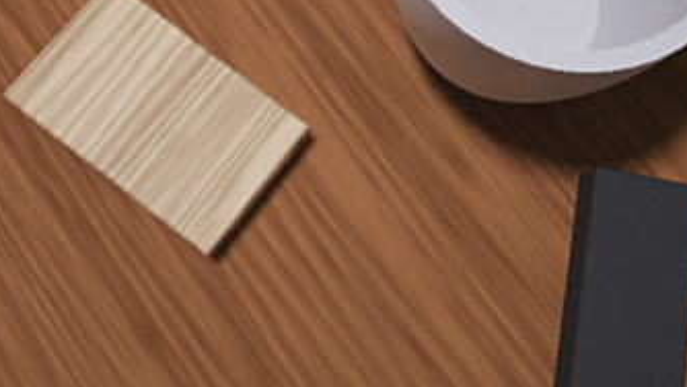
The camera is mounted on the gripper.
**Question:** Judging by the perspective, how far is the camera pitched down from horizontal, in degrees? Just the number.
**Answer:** 80

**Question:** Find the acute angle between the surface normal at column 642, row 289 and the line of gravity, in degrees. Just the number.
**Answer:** 0

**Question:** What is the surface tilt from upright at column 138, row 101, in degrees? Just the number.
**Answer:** 90

